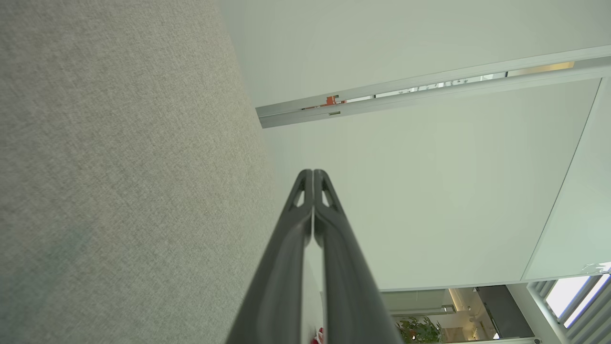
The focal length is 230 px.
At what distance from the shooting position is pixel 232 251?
261 mm

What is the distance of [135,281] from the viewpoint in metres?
0.152

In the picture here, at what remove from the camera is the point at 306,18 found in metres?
0.589

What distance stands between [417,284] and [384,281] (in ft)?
0.507

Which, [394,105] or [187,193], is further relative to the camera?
[394,105]

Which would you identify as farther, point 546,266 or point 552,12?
point 546,266

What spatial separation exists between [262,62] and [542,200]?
1065mm

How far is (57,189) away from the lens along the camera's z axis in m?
0.117

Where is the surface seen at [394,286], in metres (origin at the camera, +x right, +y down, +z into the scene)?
(0.433, 0.595, 1.122)

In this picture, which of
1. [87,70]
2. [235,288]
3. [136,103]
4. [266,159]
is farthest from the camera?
[266,159]

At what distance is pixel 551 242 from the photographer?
900mm

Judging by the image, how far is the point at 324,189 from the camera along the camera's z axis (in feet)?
0.324

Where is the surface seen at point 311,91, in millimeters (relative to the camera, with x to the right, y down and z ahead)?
(19, -218, 682)

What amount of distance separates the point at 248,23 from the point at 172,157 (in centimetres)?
55.4

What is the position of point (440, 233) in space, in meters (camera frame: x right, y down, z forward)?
(0.539, 0.273, 0.919)

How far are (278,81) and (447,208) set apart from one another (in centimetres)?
74.8

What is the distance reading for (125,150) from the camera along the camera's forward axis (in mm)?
156

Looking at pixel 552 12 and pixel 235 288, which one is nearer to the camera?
pixel 235 288

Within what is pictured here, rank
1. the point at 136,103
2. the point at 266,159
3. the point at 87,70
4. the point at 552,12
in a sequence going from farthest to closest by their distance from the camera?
the point at 552,12 > the point at 266,159 > the point at 136,103 > the point at 87,70

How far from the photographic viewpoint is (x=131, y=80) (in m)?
0.166

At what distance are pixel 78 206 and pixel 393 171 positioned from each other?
0.797 meters

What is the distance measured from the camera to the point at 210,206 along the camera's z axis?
235 millimetres

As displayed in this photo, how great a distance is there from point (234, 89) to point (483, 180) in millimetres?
860
